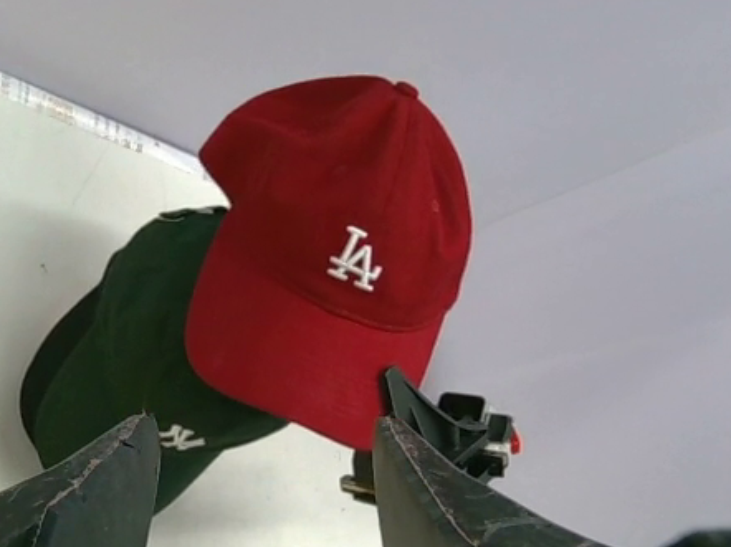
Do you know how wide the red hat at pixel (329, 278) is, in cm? 16.3 centimetres
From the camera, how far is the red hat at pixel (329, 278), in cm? 38.6 centimetres
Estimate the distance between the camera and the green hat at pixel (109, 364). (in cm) 46.5 centimetres
